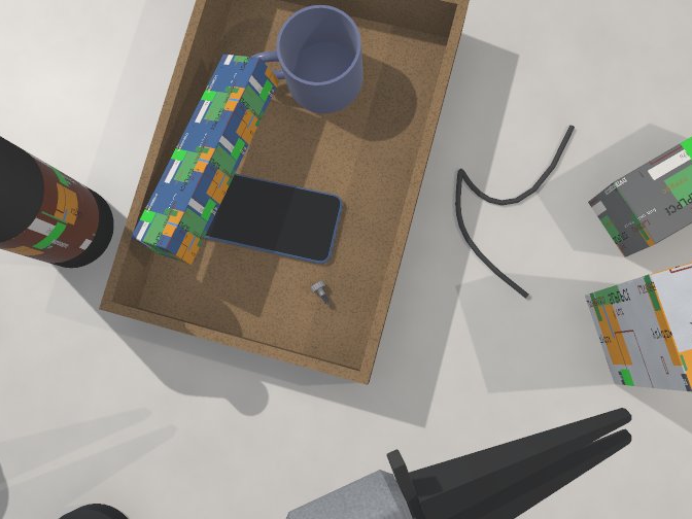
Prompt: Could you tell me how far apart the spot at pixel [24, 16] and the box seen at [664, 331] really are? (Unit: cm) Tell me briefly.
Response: Best guess: 72.7 centimetres.

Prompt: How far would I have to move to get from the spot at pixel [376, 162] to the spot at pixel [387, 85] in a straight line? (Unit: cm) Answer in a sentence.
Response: I'd say 8.4 centimetres.

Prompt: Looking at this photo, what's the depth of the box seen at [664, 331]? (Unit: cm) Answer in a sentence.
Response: I'd estimate 53.4 centimetres.

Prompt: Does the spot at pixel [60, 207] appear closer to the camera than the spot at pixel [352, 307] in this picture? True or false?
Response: true

